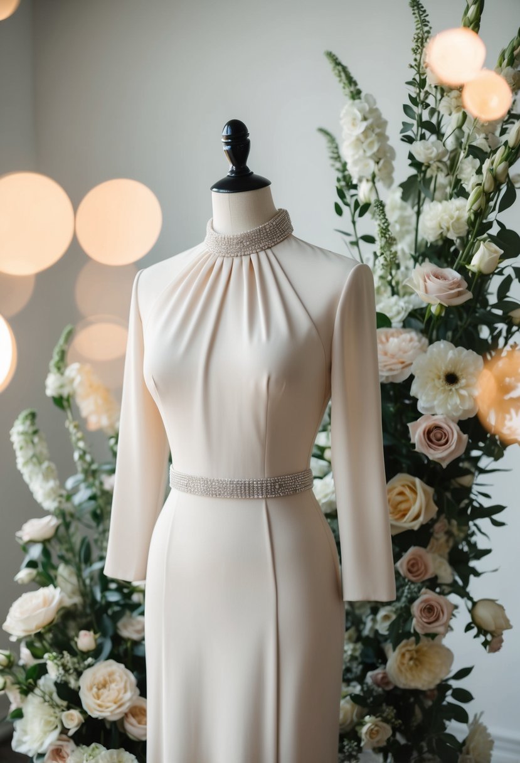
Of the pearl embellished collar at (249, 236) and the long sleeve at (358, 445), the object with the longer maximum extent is the long sleeve.
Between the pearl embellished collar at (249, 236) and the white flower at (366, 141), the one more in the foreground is the pearl embellished collar.
